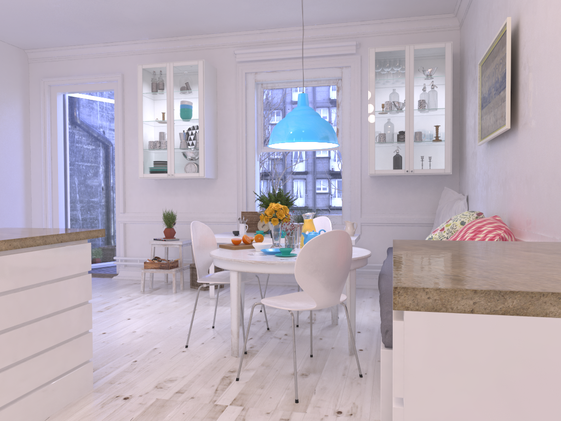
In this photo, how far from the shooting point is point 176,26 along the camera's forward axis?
214 inches

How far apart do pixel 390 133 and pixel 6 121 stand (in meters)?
4.64

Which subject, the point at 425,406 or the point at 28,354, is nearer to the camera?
the point at 425,406

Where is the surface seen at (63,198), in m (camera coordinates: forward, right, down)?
(6.46, -2.89, -0.16)

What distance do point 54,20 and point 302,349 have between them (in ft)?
14.5

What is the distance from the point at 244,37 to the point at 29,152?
3.21 m

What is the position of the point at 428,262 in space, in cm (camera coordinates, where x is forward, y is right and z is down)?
(126, 38, 13)

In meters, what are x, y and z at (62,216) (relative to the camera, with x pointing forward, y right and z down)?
(6.45, -2.89, 0.08)

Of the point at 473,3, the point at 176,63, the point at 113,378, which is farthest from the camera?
the point at 176,63

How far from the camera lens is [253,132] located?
5.73m

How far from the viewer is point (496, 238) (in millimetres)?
2551

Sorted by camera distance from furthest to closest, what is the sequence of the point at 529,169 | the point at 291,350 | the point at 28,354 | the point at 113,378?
the point at 291,350, the point at 113,378, the point at 529,169, the point at 28,354

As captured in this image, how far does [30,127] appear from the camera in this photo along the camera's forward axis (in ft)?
20.9

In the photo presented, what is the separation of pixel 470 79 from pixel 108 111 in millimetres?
4954

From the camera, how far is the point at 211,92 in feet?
18.5

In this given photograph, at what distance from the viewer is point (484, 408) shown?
888 millimetres

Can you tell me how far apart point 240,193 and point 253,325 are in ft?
7.28

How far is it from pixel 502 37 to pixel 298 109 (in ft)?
4.81

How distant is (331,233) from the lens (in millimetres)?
2487

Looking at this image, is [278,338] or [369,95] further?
[369,95]

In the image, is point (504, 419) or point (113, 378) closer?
point (504, 419)

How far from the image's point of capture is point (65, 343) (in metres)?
2.37

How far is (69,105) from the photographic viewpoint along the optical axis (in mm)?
6568
